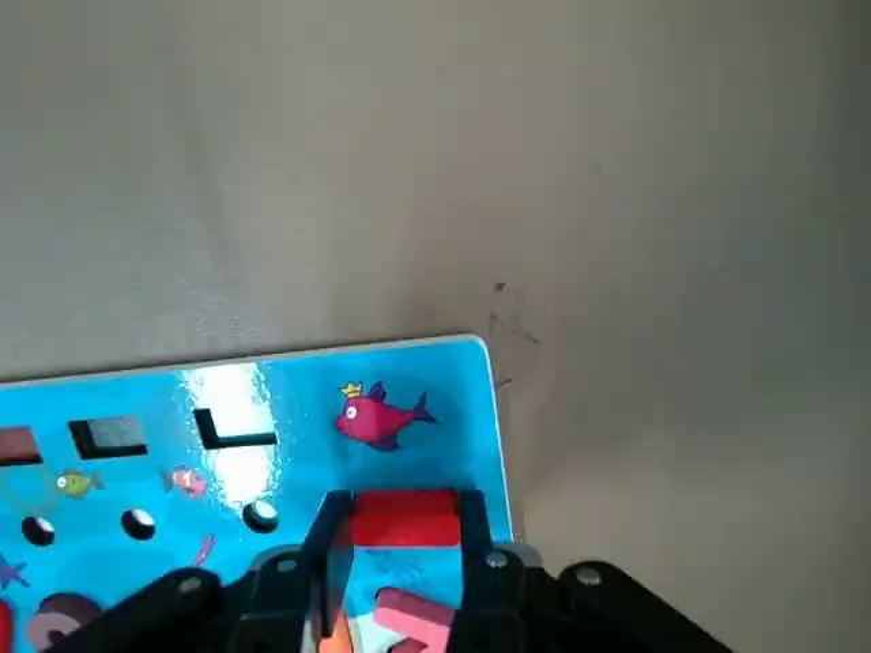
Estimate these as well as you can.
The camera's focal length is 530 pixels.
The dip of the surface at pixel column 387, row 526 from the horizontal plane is 11 degrees.
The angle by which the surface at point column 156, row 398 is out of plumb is 87 degrees.
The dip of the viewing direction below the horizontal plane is 72 degrees.
